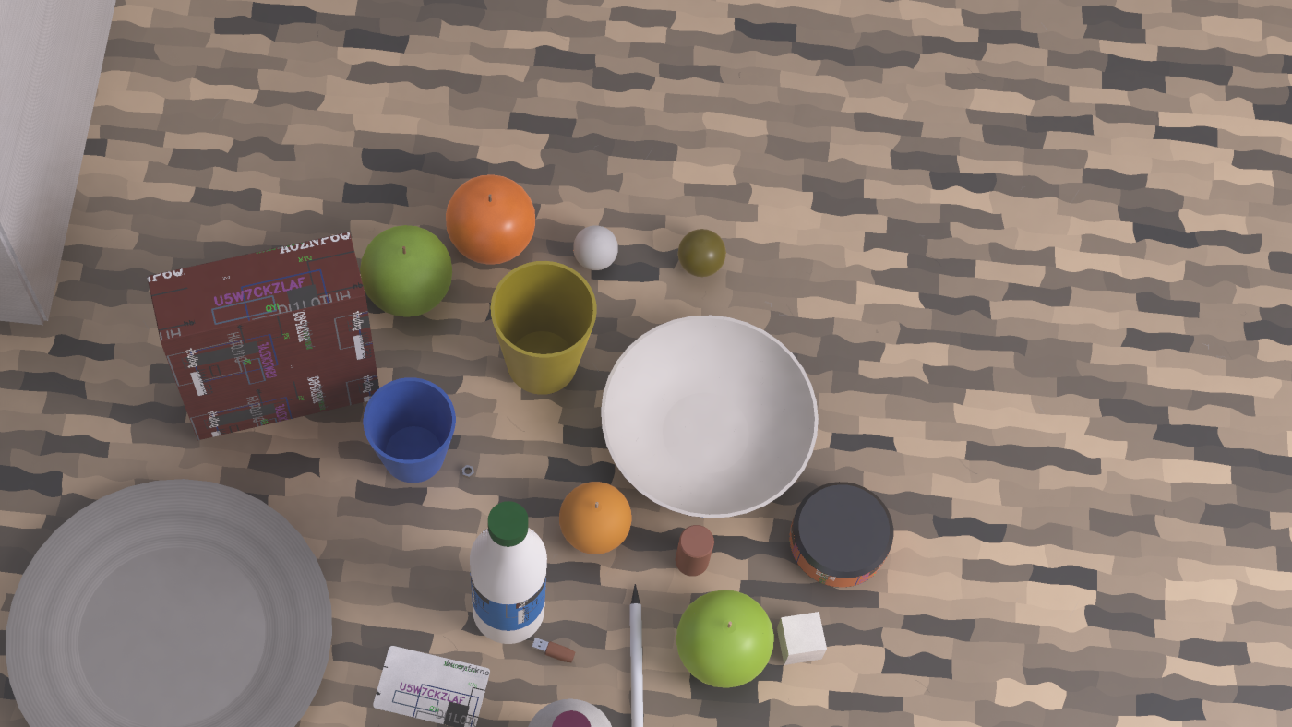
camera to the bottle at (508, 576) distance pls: 1.65m
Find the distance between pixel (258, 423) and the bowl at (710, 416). 0.39m
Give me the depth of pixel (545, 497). 1.85m
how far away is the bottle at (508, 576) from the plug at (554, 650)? 0.16m
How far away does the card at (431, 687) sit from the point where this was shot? 1.78m
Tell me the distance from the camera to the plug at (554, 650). 1.78m
